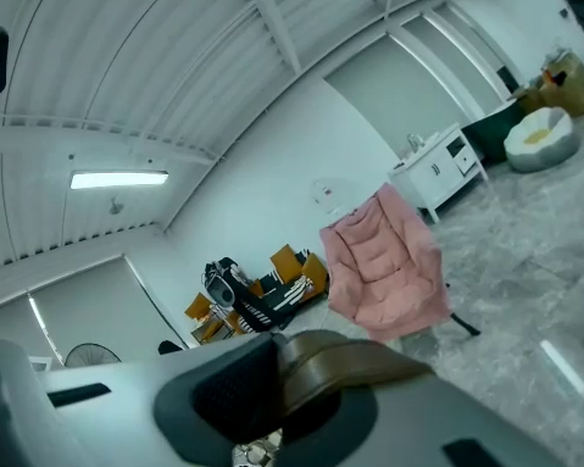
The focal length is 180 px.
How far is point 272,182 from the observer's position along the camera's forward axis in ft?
8.94

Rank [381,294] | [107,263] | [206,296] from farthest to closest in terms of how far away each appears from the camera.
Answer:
[206,296] → [107,263] → [381,294]

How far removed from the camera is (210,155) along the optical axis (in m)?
2.68

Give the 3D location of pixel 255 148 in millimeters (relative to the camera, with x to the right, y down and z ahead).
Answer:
(-545, -1336, 2697)

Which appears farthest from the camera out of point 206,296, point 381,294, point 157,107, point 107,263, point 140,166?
point 206,296

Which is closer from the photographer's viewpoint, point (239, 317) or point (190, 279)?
point (239, 317)

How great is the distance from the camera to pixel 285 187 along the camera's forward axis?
2.69 m

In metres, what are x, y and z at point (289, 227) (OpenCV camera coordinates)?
(-0.035, -0.093, 2.780)

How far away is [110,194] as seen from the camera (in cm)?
174.4

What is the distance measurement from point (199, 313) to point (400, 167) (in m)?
3.80

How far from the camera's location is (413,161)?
74.70 inches

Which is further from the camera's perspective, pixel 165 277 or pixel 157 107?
pixel 165 277

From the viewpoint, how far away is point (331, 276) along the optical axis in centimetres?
113.2

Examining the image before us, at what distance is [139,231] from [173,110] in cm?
245.4

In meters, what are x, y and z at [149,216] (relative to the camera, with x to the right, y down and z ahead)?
(-2.688, -0.369, 2.885)

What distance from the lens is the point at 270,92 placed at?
2.33 meters

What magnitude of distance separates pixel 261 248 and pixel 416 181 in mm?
2343

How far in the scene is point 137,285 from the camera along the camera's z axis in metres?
2.46

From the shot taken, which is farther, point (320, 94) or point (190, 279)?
point (190, 279)

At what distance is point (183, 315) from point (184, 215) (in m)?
1.89

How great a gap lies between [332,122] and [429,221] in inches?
72.28

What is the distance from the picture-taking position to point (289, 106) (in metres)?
2.48

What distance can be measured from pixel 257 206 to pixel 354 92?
2.25m
